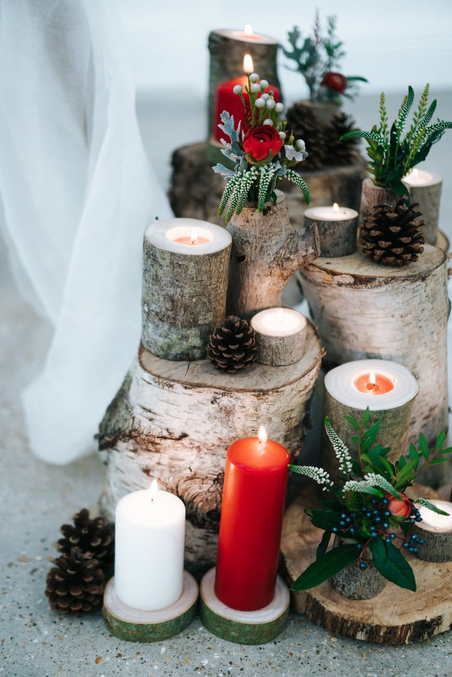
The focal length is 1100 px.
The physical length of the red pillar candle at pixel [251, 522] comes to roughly 0.154 m.
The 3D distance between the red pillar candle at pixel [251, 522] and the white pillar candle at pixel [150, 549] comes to 0.089 m.
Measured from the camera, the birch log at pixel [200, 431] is 0.962 m away.
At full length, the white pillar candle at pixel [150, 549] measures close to 0.111 m.
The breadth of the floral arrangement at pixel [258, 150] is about 0.072 m.
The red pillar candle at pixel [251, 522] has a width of 0.052 m.
